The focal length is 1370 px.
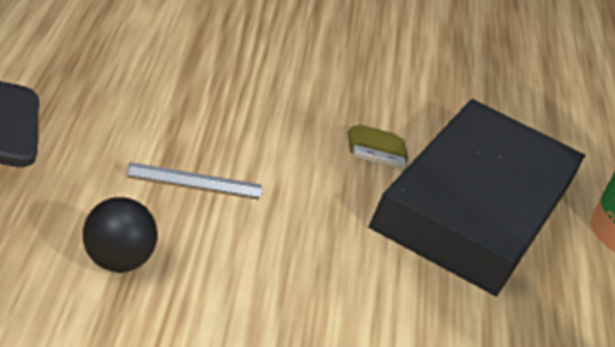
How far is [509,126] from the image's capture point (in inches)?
34.37

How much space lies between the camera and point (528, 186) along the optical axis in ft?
2.674

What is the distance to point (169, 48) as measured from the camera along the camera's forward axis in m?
0.868

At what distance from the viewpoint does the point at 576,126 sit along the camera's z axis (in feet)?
3.165

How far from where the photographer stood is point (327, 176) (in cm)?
80.1

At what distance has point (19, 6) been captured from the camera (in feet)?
2.794
